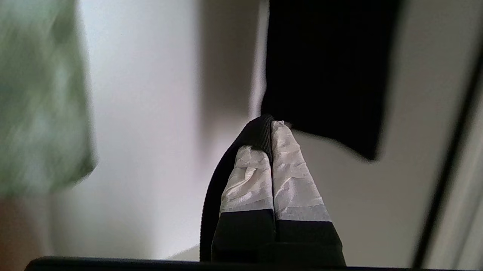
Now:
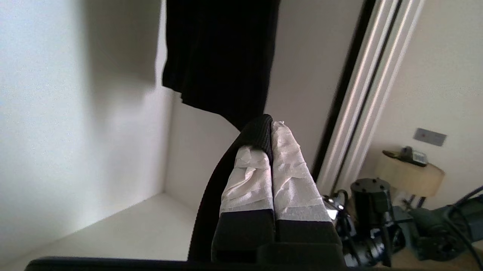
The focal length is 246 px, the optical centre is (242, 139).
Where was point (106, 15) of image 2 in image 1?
[216, 58]
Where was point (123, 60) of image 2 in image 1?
[227, 94]
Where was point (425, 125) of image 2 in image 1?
out of view
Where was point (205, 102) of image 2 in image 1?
[313, 125]
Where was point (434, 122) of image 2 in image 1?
out of view
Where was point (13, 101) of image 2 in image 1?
[151, 133]
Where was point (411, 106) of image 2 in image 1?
out of view
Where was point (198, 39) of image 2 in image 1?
[305, 67]
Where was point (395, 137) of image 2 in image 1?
out of view
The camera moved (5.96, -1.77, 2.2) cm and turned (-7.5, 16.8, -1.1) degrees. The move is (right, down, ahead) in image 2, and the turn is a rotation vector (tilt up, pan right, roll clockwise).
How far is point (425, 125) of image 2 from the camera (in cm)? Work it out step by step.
In image 1: out of view, so can't triangulate
Estimated depth ~ 190.0 cm
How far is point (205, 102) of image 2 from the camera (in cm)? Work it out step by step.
In image 1: (313, 125)
Lens distortion: small
With the camera's turn undone = (313, 125) rotated by (7.5, -16.8, 1.1) degrees = (240, 94)
Shift in x = 240 - 205 = 35 px
Pixels from centre = 240 - 242 = -2 px
Depth = (focal length * move right - pixels from centre * move ahead) / shift = (246 * 5.96 - (-2) * 2.2) / 35 = (1466.16 - (-4.4)) / 35 = 1470.56 / 35 = 42.0 cm
